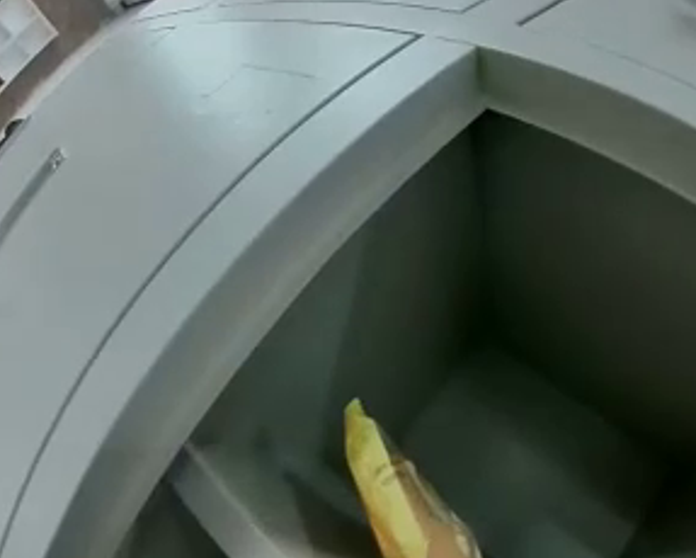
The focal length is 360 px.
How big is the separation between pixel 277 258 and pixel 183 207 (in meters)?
0.05

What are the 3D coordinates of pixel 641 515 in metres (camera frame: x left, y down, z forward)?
(-0.336, 0.267, 0.276)

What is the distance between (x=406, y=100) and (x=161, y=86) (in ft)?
0.59

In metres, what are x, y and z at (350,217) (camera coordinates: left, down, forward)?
(-0.001, -0.023, 0.140)

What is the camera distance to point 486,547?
33.3 cm

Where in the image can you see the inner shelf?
(253, 503)

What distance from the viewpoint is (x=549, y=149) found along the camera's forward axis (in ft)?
0.53

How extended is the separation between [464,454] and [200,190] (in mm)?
405

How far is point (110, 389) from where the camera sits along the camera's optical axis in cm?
11.5

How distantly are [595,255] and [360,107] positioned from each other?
150 mm

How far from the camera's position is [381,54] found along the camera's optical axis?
15.9 cm

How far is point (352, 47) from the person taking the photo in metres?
0.17

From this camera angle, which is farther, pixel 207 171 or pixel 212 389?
pixel 207 171

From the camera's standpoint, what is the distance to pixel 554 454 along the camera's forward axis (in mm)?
357

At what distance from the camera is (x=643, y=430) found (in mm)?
293

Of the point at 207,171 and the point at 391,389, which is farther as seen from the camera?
the point at 391,389

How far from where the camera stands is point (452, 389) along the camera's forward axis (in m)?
0.45

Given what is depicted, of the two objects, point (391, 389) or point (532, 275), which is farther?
point (391, 389)
